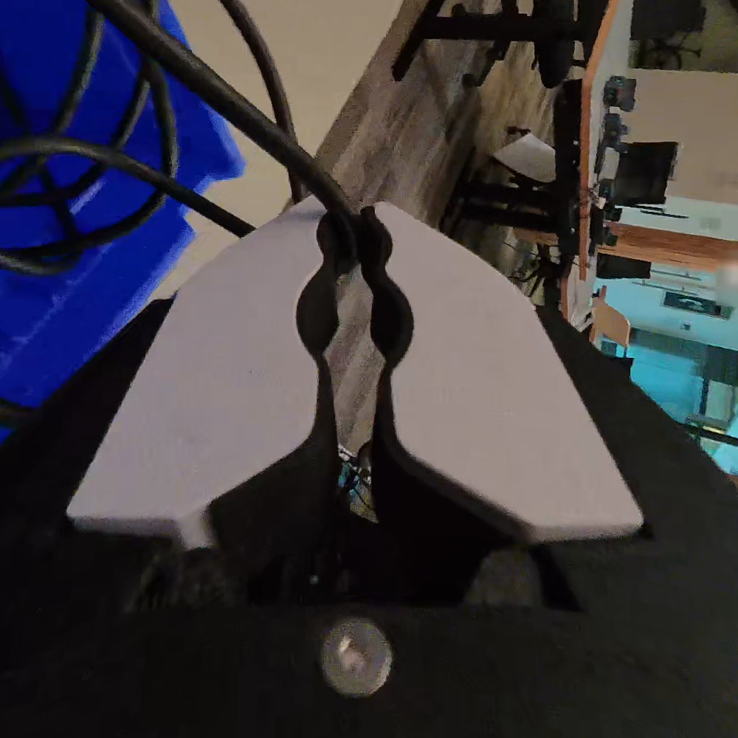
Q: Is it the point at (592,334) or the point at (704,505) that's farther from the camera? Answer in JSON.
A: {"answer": "point at (592,334)"}
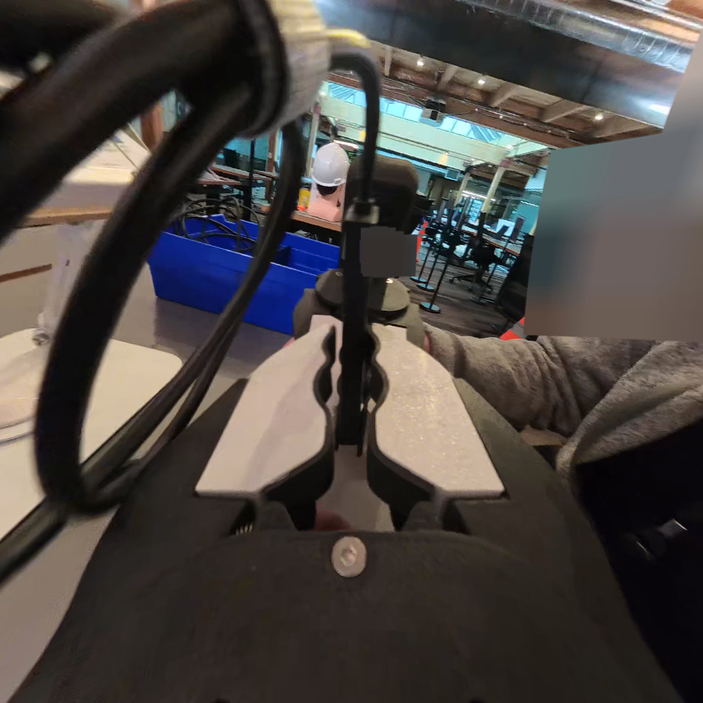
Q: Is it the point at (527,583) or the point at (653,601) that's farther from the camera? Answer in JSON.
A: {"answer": "point at (653,601)"}
